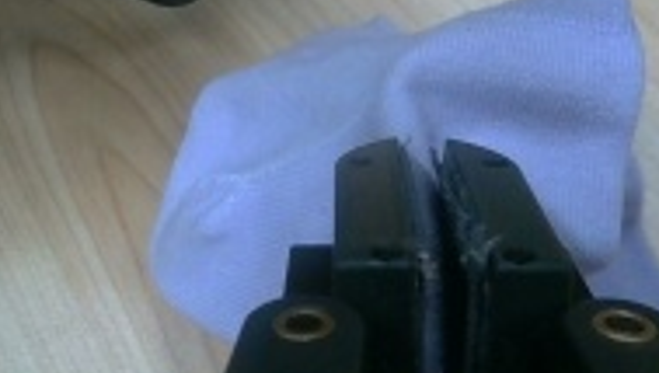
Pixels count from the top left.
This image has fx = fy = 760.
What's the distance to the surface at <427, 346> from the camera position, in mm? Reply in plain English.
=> The z-distance from the camera to the surface at <427, 346> is 86 millimetres.
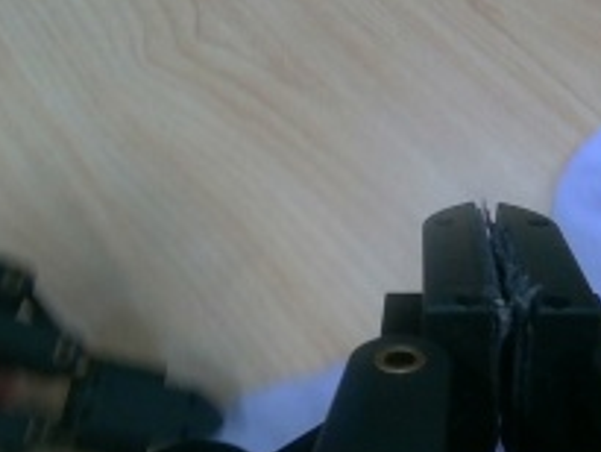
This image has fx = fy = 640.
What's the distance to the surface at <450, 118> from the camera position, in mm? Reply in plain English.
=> The z-distance from the camera to the surface at <450, 118> is 251 millimetres.
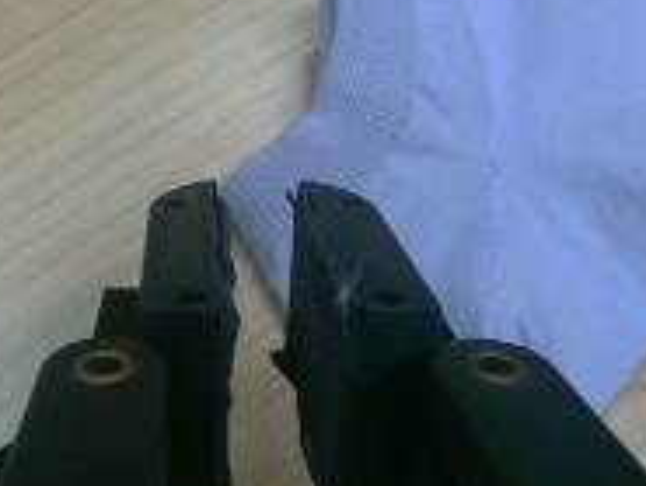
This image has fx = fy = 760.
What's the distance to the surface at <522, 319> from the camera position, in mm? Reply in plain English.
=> The z-distance from the camera to the surface at <522, 319> is 128 millimetres.
